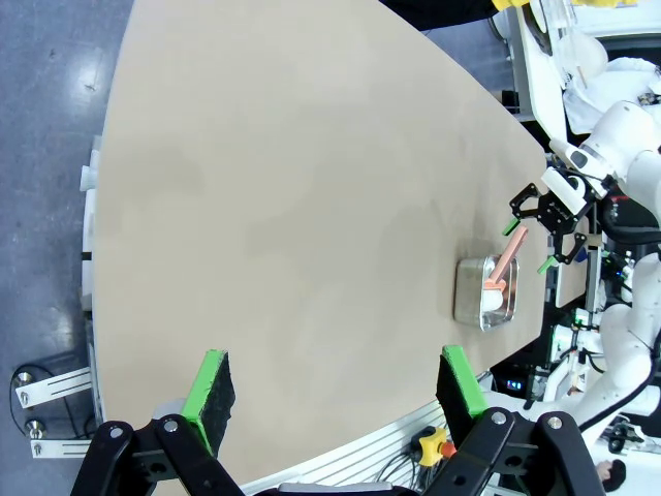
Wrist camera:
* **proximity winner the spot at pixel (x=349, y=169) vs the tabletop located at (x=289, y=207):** The tabletop located at (x=289, y=207)
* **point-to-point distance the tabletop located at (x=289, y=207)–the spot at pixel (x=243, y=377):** 0.167m
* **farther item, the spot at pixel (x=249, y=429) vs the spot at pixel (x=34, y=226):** The spot at pixel (x=34, y=226)
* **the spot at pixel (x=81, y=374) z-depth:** 0.881m
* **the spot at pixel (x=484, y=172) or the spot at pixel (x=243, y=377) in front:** The spot at pixel (x=243, y=377)
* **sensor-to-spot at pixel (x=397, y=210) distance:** 0.479m
